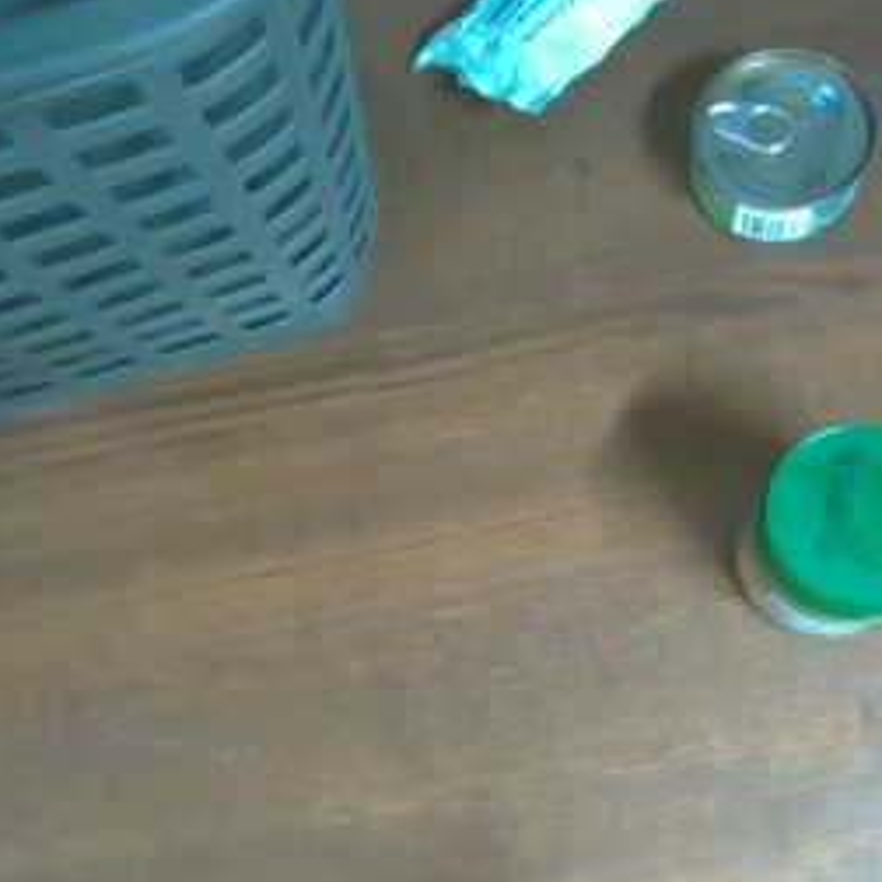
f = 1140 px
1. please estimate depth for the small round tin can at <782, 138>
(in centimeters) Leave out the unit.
47.8
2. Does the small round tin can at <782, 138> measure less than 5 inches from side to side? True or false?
True
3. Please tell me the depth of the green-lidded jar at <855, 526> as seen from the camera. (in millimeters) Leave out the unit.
385
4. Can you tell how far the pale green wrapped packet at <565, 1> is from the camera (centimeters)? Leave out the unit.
50.2
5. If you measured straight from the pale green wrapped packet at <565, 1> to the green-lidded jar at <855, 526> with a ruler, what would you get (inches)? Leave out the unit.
10.6
